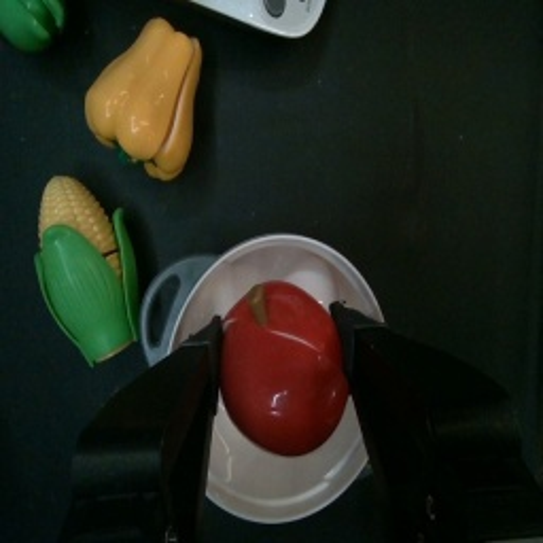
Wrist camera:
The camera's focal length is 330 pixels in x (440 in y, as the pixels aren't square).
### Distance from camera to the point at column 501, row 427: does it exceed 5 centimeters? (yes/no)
Yes.

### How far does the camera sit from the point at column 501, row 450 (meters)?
0.072

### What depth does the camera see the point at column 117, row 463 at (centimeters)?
6.9

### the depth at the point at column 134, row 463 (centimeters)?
6.9

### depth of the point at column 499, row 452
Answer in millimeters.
72

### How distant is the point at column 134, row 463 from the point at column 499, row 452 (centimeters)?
7.9

